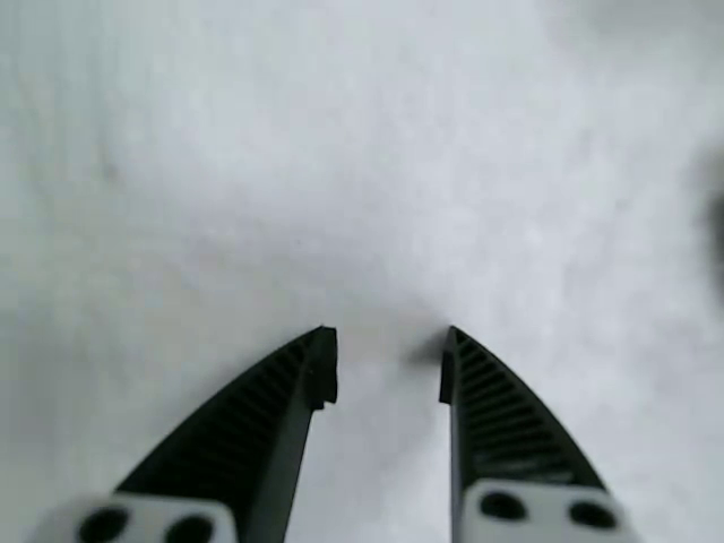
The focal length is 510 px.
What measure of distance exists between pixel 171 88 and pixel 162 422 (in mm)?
82

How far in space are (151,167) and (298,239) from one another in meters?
0.038

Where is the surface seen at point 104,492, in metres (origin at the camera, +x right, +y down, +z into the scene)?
(-0.068, 0.059, 0.136)

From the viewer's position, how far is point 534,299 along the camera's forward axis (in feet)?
0.394

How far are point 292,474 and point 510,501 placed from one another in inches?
1.77

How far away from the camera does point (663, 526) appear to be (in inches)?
5.06

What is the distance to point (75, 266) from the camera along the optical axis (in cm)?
12.5

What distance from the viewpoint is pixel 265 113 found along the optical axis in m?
0.116

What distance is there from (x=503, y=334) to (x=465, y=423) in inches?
1.41

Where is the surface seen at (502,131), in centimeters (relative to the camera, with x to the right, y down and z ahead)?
(3.1, -3.1, 11.4)

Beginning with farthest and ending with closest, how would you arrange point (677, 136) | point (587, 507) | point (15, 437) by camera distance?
point (15, 437) → point (677, 136) → point (587, 507)

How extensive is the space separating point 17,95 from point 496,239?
0.116 meters

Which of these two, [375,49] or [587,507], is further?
[375,49]

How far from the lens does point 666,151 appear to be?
0.113m

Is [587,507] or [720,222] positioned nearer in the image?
[587,507]

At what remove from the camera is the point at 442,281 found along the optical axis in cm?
12.1

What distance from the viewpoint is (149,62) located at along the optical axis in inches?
4.55

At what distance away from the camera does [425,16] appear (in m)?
0.110

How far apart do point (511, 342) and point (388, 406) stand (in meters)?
0.034

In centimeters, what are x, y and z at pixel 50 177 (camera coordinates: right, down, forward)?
(-7.4, -2.2, 12.1)

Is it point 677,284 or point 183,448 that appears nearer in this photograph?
point 183,448

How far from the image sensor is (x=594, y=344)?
121 mm

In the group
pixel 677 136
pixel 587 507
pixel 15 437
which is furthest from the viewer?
pixel 15 437
